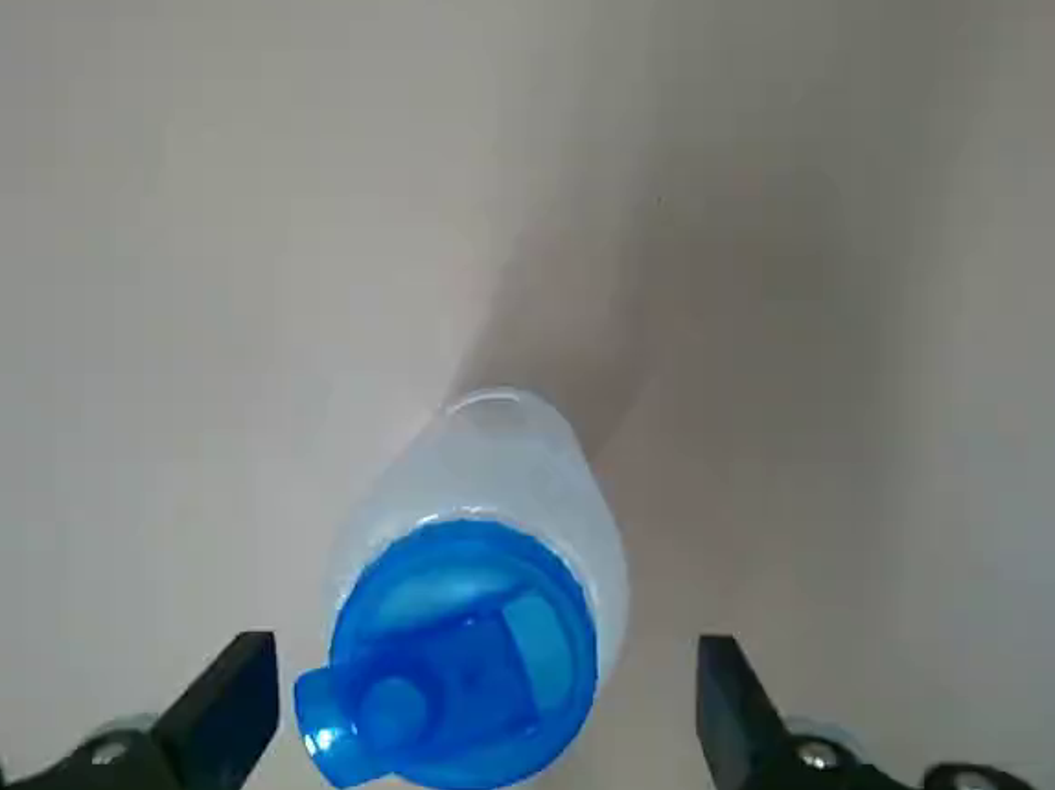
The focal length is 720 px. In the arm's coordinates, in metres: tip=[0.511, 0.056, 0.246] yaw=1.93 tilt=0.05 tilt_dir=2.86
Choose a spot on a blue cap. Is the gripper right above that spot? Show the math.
Blue cap: pixel (457, 658)
Where the gripper would land: (491, 645)
Error right in the picture: about -0.007 m
Error up in the picture: about 0.001 m
Picture right, in the arm's axes = (cos(yaw), sin(yaw)) = (cos(1.93), sin(1.93)) = (-0.352, 0.936)
Picture up, in the arm's axes = (-sin(yaw), cos(yaw)) = (-0.936, -0.352)
Move = error right * picture right + error up * picture up = -0.007 * (-0.352, 0.936) + 0.001 * (-0.936, -0.352) = (0.002, -0.007) m
New position = tip + move = (0.511, 0.056) + (0.002, -0.007) = (0.513, 0.049) m
Distance to move = sqrt(0.002^2 + (-0.007)^2) = 0.007 m
Lined up (within 0.02 m)? 0.007 < 0.02, so yes
